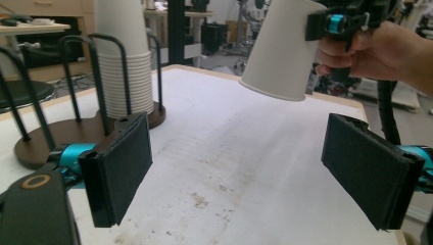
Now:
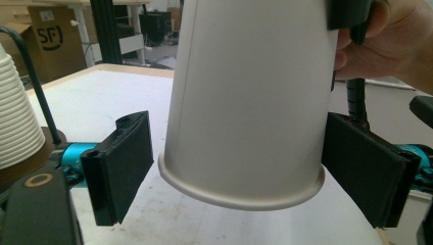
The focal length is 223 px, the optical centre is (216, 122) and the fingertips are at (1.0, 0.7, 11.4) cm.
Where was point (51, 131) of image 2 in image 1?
[159, 103]
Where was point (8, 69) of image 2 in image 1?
[146, 60]
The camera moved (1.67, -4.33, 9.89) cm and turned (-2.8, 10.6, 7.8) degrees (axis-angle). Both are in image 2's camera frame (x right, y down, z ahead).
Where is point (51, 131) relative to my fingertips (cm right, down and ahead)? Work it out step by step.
Match in image 1: (159, 103)
Lens distortion: small
With the camera's turn undone = (159, 103) rotated by (2.8, -10.6, -7.8) degrees = (109, 102)
Parallax in x = 109 - 51 = 58 px
Pixels from centre = 109 - 216 = -107 px
Depth = (focal length * move right - pixels from centre * move ahead) / parallax = (223 * 1.67 - (-107) * 9.89) / 58 = (372.41 - (-1058.23)) / 58 = 1430.64 / 58 = 24.7 cm
Right of the camera ≈ -18.6 cm
Down from the camera ≈ 1.0 cm
Offset = (right, down, depth) - fingertips = (-18.6, 1.0, 24.7) - (1.0, 0.7, 11.4) = (-19.6, 0.3, 13.3) cm
If I closed now, would that point be between the fingertips? no
